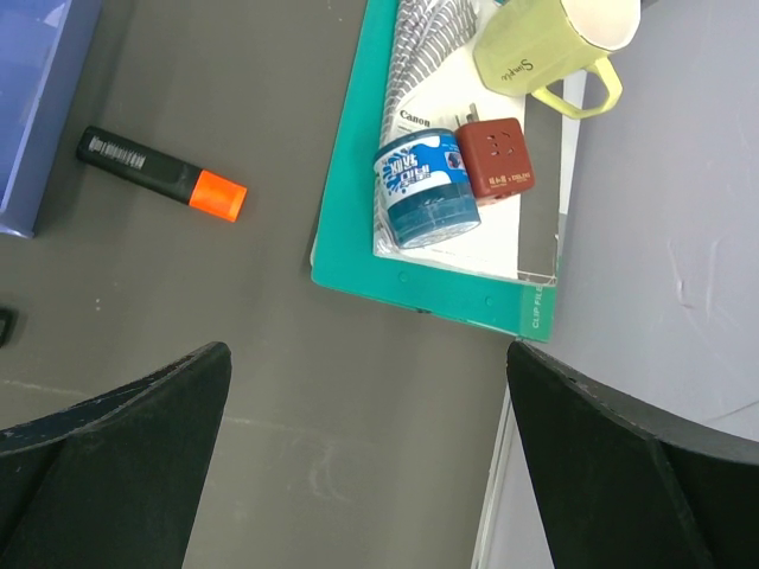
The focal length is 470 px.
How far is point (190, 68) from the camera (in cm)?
33.1
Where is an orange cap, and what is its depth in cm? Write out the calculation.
Pixel: (217, 196)
Endpoints: (195, 186), (241, 205)
Size in the image = √((241 - 195)² + (205 - 186)²) = 50 px
Real size ≈ 3.2 cm
Distance from the camera = focal length · real size / size in the image = 470 · 3.2 / 50 = 30.1 cm
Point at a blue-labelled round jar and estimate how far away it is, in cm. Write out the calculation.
Pixel: (428, 202)
Endpoints: (380, 201), (466, 174)
Size in the image = √((466 - 380)² + (201 - 174)²) = 90 px
Real size ≈ 6.5 cm
Distance from the camera = focal length · real size / size in the image = 470 · 6.5 / 90 = 33.9 cm
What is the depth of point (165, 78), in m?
0.32
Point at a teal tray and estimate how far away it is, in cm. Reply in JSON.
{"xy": [517, 308], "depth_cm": 42.1}
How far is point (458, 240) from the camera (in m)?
0.39
